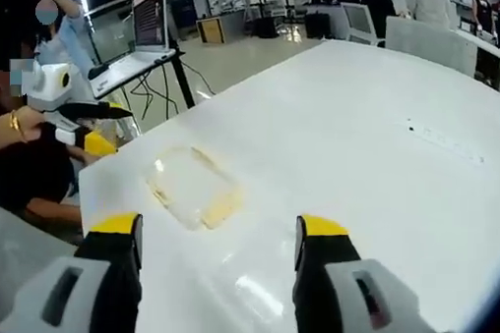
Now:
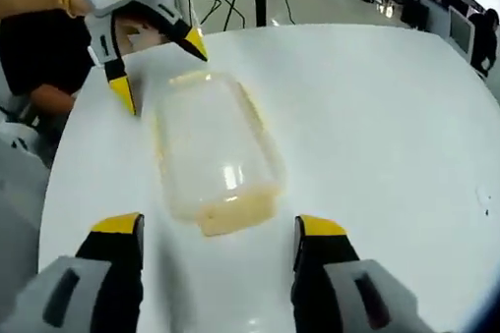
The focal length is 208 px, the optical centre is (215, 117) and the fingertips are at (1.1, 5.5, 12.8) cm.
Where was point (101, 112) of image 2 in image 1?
[106, 195]
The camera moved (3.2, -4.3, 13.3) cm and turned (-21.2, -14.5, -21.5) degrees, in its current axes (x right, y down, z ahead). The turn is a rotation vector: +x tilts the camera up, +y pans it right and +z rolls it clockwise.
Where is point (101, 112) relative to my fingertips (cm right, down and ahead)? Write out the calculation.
Same point in image 1: (106, 195)
Lens distortion: too large to triangulate
Estimated depth ≈ 26.1 cm
Right of the camera ≈ -16.0 cm
Down from the camera ≈ -0.6 cm
From the fingertips = (right, down, depth) − fingertips = (-16.0, -0.6, 26.1) − (1.1, 5.5, 12.8) = (-17.1, -6.1, 13.3) cm
Between the fingers? no
